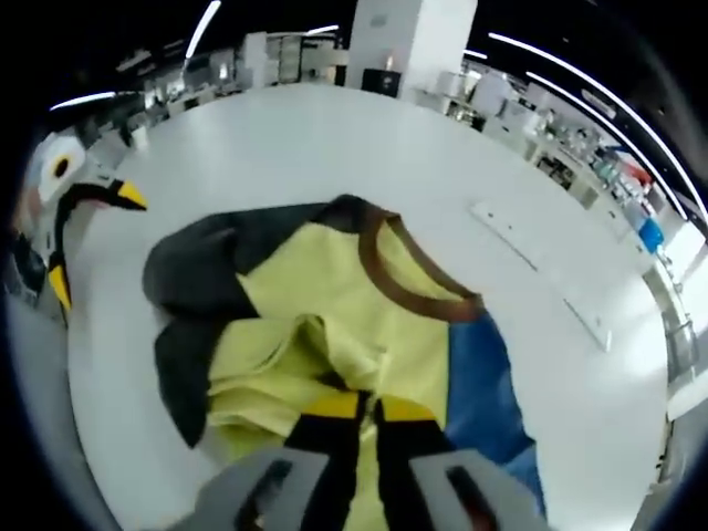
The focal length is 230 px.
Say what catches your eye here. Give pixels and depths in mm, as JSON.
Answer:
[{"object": "long white strip", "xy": [542, 264], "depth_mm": 255}]

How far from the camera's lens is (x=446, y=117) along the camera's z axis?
723 millimetres

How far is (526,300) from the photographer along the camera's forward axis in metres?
0.21

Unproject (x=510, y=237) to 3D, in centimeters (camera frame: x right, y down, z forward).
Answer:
(20.2, -6.7, 27.5)

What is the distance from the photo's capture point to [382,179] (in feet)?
1.01

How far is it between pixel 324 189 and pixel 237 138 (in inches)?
12.97

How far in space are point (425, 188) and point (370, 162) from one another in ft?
0.34

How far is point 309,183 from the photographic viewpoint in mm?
281

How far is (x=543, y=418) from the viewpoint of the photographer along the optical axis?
0.14m

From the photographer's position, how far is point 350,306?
7.08 inches

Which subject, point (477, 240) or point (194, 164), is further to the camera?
point (194, 164)

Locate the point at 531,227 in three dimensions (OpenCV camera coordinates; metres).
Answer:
(0.277, -0.097, 0.307)

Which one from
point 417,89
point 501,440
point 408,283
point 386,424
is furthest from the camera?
point 417,89

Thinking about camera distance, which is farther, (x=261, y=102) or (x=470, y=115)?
(x=470, y=115)

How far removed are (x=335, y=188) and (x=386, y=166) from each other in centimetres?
11.2

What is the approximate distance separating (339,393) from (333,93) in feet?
3.88

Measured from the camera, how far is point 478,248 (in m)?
0.25

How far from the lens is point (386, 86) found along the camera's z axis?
1693mm
